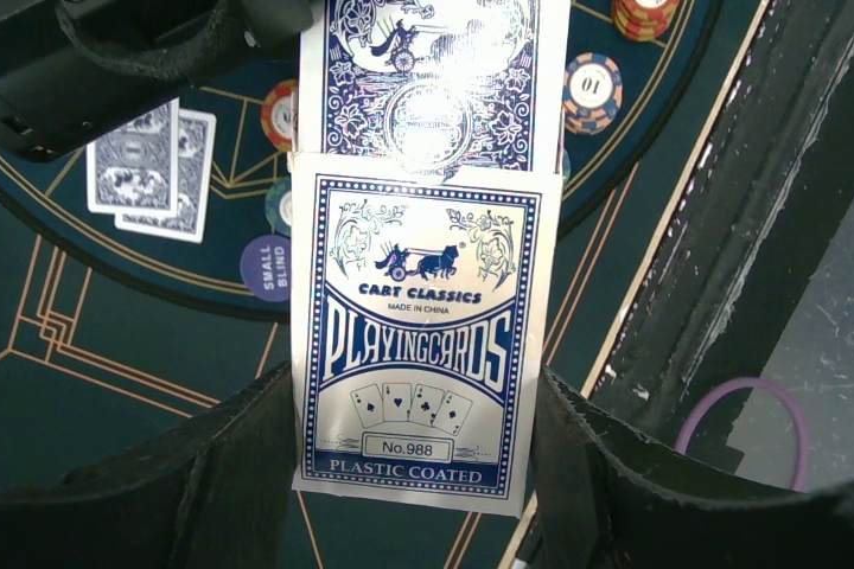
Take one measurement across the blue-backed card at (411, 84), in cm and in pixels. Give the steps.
Actual size ≈ 6.0 cm
Opposite edges: (300, 84), (561, 86)
Apparent size = √((561 − 300)² + (86 − 84)²) = 261 px
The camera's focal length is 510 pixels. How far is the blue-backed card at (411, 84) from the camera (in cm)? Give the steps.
Depth = focal length × actual size ÷ apparent size = 510 × 6.0 ÷ 261 = 11.7 cm
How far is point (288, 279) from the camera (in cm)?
35.9
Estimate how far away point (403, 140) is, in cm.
11.7
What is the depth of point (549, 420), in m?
0.113
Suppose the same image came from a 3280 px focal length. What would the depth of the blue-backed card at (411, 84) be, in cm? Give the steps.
Depth = focal length × actual size ÷ apparent size = 3280 × 6.0 ÷ 261 = 75.4 cm
